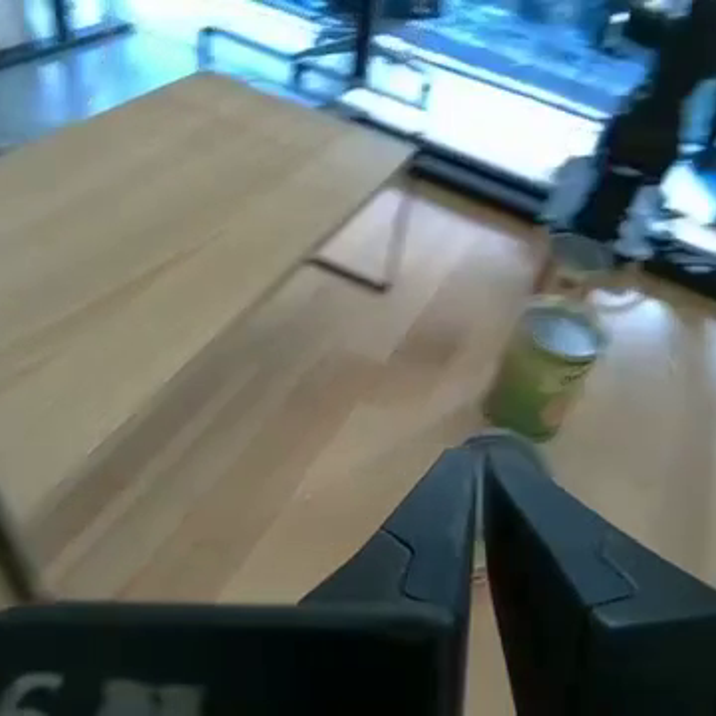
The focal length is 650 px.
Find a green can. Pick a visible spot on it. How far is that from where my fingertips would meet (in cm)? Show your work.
Where the fingertips would meet: pixel (470, 477), depth ≈ 11.0 cm
Green can: pixel (557, 339), depth ≈ 45.4 cm
Ahead = object depth - fingertip depth = 45.4 - 11.0 = 34.4 cm
Right of the fingertips ≈ 9.3 cm
Down from the fingertips ≈ -3.7 cm
Total distance = √(ahead² + right² + down²) = √(34.4² + 9.3² + (-3.7)²) = 35.8 cm
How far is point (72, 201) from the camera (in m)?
0.370
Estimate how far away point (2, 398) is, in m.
0.269
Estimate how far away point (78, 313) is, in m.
0.312
